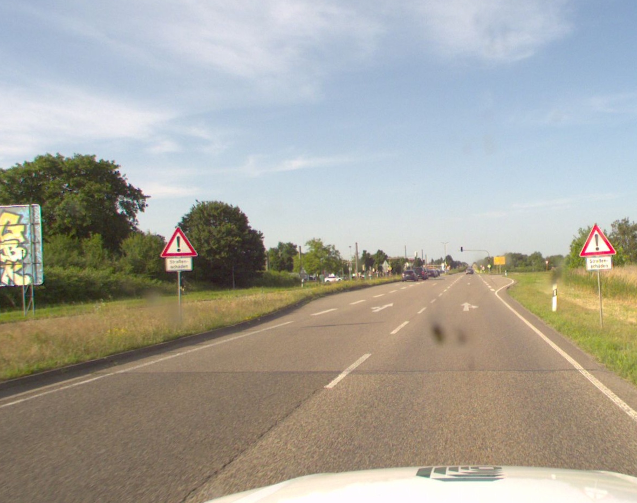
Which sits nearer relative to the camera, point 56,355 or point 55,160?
point 56,355

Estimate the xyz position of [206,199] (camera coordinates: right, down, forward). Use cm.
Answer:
(-1239, -608, 6876)

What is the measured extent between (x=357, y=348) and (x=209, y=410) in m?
4.56

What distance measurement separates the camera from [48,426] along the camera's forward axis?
596cm

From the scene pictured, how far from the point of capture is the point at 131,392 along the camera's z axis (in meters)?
7.44

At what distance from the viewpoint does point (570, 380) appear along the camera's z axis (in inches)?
252

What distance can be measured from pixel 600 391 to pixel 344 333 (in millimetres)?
7536

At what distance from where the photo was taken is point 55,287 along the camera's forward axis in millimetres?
41493

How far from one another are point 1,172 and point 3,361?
6343 centimetres

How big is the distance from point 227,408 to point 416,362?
11.3 feet

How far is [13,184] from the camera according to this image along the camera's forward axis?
65020mm

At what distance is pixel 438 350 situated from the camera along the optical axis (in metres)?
9.45

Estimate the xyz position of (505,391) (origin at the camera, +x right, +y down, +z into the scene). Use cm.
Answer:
(229, 170, 602)

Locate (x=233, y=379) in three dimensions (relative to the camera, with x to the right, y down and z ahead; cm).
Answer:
(-107, 176, 770)

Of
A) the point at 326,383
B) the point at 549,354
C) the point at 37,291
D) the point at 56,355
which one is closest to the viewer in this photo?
the point at 326,383

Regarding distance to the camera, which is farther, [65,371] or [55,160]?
[55,160]

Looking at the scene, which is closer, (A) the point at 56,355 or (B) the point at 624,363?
(B) the point at 624,363

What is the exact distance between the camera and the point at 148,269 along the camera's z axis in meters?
59.3

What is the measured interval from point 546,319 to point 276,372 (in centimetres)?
864

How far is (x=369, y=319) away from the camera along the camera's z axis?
16.0 meters

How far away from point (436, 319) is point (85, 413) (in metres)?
10.6

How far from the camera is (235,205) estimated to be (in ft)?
228

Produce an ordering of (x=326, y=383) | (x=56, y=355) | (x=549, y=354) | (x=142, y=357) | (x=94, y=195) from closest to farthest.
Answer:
(x=326, y=383) → (x=549, y=354) → (x=56, y=355) → (x=142, y=357) → (x=94, y=195)
